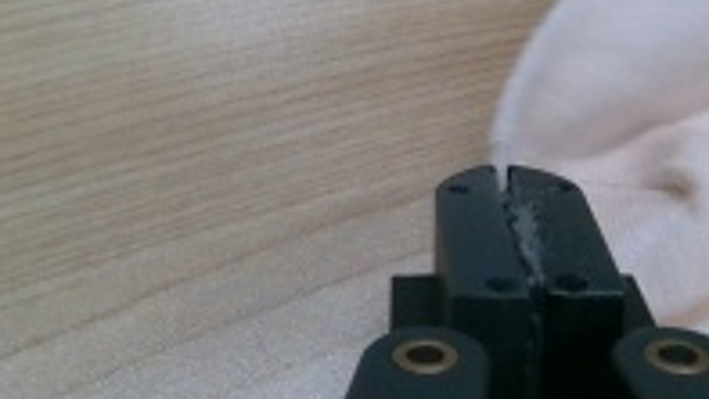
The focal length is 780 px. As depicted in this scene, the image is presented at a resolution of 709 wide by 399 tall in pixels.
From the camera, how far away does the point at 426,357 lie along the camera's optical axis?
76 mm

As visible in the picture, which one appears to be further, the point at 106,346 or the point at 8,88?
the point at 8,88

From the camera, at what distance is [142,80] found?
0.128m

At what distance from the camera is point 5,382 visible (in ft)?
0.334

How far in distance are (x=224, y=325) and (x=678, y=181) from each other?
0.066 meters

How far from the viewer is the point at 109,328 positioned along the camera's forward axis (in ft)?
0.348

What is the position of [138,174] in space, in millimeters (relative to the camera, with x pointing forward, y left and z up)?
(119, 32, 4)

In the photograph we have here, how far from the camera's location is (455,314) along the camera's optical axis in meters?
0.080

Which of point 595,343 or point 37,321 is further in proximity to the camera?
point 37,321

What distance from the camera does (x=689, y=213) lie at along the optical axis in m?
0.102

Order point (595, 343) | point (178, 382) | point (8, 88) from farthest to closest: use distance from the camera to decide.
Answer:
point (8, 88) → point (178, 382) → point (595, 343)

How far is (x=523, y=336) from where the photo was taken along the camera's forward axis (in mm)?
78

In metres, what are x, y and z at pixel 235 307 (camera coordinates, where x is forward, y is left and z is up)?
(0.108, 0.016, -0.015)

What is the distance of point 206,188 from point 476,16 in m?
0.058

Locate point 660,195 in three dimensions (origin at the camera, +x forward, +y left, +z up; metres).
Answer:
(0.106, -0.043, 0.001)

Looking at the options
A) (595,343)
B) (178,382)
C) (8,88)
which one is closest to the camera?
(595,343)

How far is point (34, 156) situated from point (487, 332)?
0.075 m

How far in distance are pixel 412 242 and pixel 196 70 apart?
46mm

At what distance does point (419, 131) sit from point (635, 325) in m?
0.055

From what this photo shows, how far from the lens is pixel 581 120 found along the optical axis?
0.367 ft

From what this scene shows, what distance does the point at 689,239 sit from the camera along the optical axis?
9.9 cm

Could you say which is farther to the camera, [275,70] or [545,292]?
[275,70]

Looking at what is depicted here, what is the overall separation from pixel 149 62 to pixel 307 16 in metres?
0.028
